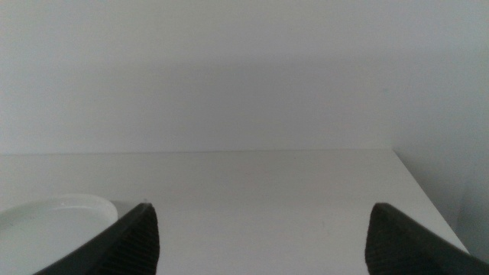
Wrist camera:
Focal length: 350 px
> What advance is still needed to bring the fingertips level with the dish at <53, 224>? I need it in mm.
280 millimetres along the approach axis.
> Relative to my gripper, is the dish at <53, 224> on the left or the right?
The answer is left.
